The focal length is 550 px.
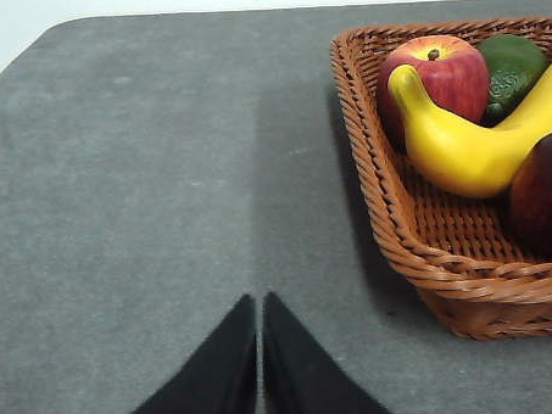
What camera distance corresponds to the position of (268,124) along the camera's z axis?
0.437 m

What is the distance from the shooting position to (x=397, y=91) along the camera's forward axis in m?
0.281

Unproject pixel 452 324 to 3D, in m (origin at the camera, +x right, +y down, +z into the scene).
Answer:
(0.079, 0.052, 0.254)

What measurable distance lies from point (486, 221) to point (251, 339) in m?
0.247

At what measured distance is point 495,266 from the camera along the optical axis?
0.692ft

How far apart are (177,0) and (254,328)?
0.645m

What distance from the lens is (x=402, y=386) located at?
0.242 m

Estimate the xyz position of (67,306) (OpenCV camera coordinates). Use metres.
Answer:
(-0.106, 0.051, 0.284)

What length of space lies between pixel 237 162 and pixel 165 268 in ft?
0.374

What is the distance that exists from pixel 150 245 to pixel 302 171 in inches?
4.68

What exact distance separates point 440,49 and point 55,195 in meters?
0.267

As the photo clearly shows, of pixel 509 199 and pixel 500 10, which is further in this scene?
pixel 500 10

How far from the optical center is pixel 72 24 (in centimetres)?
68.2

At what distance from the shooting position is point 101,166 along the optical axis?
0.391 metres

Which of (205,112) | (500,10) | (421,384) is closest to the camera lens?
(421,384)

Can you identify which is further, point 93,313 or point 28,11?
point 28,11

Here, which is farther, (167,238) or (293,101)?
(293,101)

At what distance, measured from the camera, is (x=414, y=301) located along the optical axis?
0.918 ft

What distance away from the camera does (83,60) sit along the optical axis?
0.574 meters

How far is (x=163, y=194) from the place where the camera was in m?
0.361

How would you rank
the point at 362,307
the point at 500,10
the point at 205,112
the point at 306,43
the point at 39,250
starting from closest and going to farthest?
the point at 362,307, the point at 39,250, the point at 205,112, the point at 306,43, the point at 500,10

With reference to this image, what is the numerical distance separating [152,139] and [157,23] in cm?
30.6

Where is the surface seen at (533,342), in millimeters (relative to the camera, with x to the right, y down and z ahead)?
(116, 61, 259)
